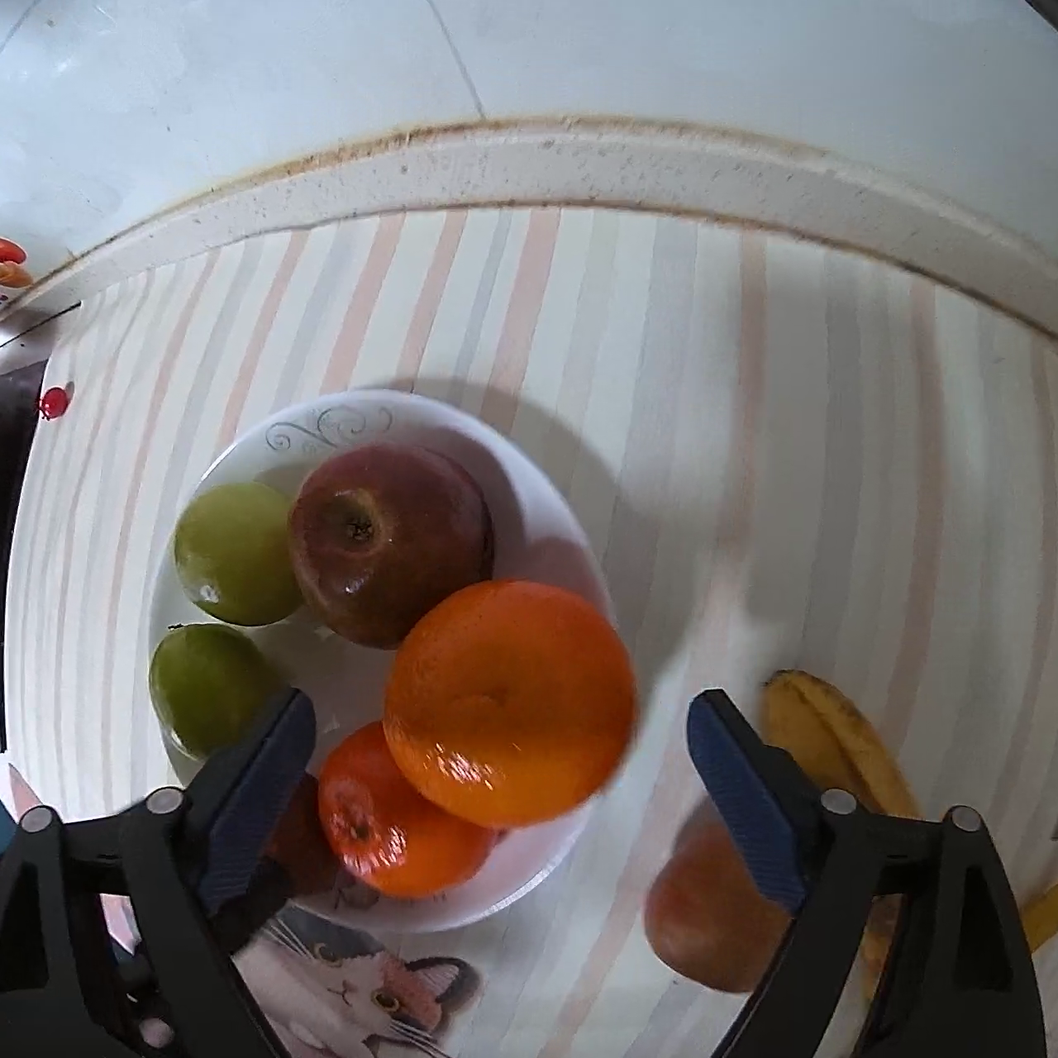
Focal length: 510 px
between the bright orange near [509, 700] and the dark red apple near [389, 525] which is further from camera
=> dark red apple
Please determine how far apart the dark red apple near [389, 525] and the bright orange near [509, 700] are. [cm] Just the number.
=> 5.6
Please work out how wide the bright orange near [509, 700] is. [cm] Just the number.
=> 5.9
